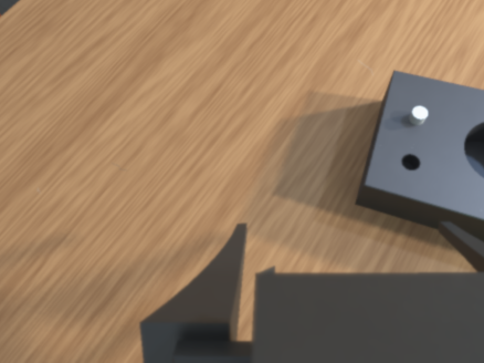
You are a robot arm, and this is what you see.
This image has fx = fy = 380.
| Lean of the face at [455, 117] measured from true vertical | 90 degrees |
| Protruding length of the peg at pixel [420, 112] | 0.7cm |
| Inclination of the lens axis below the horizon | 68 degrees |
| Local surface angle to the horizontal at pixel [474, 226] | 90 degrees |
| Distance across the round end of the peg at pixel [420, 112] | 0.8cm |
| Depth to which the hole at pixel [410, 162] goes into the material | 1.1cm |
